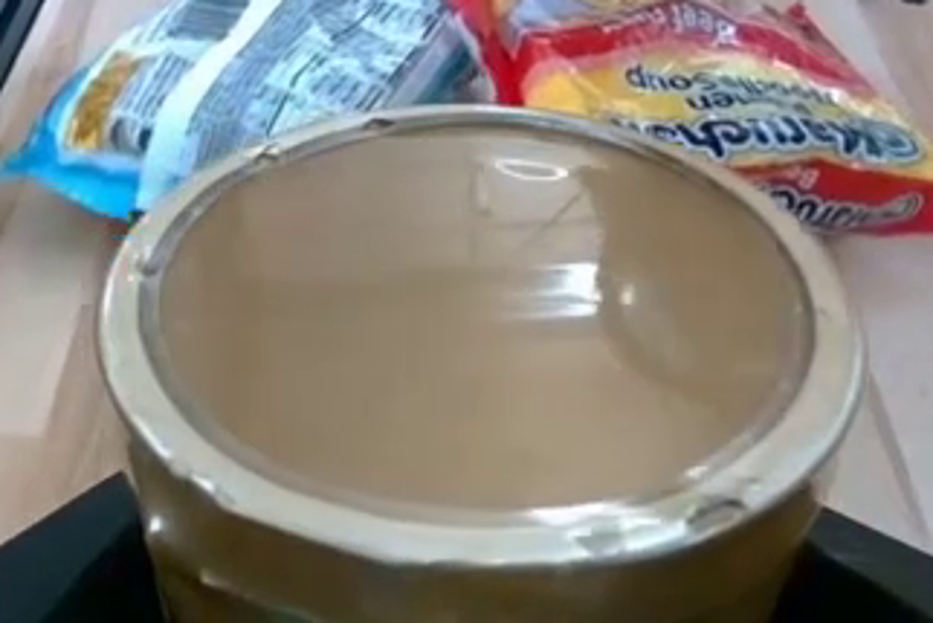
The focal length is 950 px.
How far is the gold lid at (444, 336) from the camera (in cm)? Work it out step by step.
Actual size ≈ 6.1 cm
Endpoints: (102, 336), (856, 336)
Size in the image = 856 − 102 = 754 px
Distance from the camera = focal length × actual size / size in the image = 950 × 6.1 / 754 = 7.7 cm
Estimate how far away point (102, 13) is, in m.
0.370
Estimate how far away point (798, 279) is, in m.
0.081
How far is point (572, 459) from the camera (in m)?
0.071
